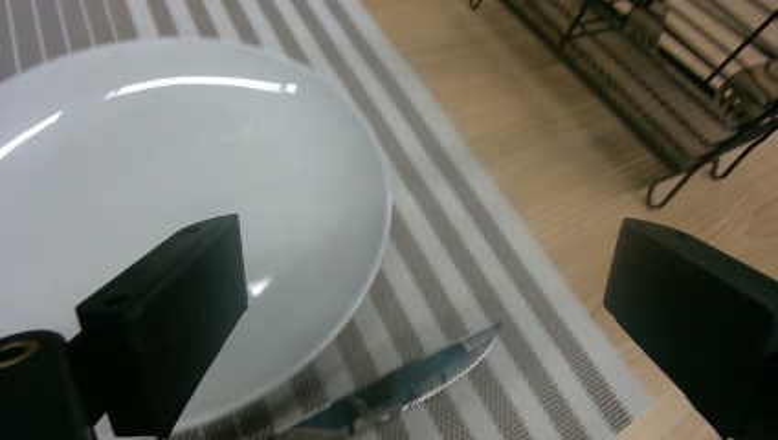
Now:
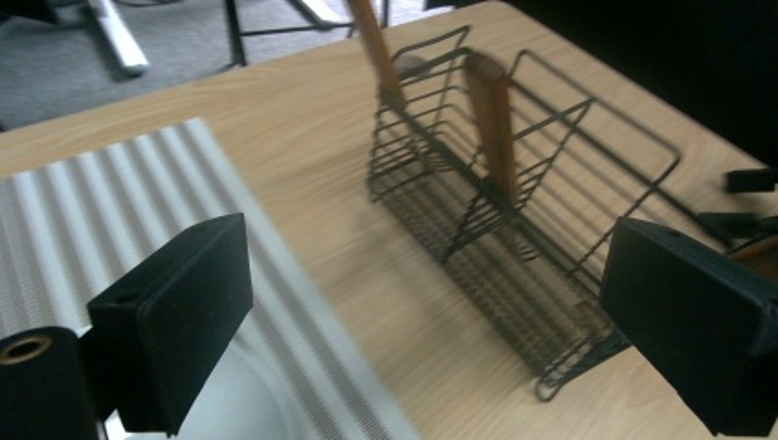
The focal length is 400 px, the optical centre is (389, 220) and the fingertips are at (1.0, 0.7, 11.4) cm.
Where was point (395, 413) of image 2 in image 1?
[490, 185]
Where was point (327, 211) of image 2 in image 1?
[423, 7]
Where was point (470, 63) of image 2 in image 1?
out of view
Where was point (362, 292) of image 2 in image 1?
[459, 79]
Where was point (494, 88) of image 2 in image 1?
out of view
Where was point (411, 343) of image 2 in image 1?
[510, 132]
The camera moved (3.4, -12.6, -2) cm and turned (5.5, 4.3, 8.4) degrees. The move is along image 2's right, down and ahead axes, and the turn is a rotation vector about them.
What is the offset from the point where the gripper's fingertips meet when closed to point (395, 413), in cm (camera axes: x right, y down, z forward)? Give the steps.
Same point in image 1: (490, 185)
Lens distortion: small
With the camera's turn undone = (490, 185) rotated by (-5.5, -4.3, -8.4) degrees = (455, 212)
Disparity in y = 212 - 413 = -201 px
Pixels from centre = 212 - 220 = -8 px
Depth = (focal length * move down - pixels from centre * move ahead) / disparity = (400 * (-12.6) - (-8) * (-2)) / (-201) = (-5040 - 16) / (-201) = -5056 / (-201) = 25.2 cm
Right of the camera = (x - centre x) * depth / focal length = (395 - 389) * 25.2 / 400 = 0.4 cm
Down from the camera = (y - centre y) * depth / focal length = (413 - 220) * 25.2 / 400 = 12.2 cm
Offset = (right, down, depth) - fingertips = (0.4, 12.2, 25.2) - (1.0, 0.7, 11.4) = (-0.6, 11.5, 13.8) cm
Between the fingers? no
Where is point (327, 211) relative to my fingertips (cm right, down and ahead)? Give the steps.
Same point in image 1: (423, 7)
Lens distortion: small
With the camera's turn undone = (423, 7) rotated by (-5.5, -4.3, -8.4) degrees = (365, 54)
Disparity in y = 54 - 211 = -157 px
Pixels from centre = 54 - 220 = -166 px
Depth = (focal length * move down - pixels from centre * move ahead) / disparity = (400 * (-12.6) - (-166) * (-2)) / (-157) = (-5040 - 332) / (-157) = -5372 / (-157) = 34.2 cm
Right of the camera = (x - centre x) * depth / focal length = (327 - 389) * 34.2 / 400 = -5.3 cm
Down from the camera = (y - centre y) * depth / focal length = (211 - 220) * 34.2 / 400 = -0.8 cm
Offset = (right, down, depth) - fingertips = (-5.3, -0.8, 34.2) - (1.0, 0.7, 11.4) = (-6.3, -1.5, 22.8) cm
Between the fingers? no
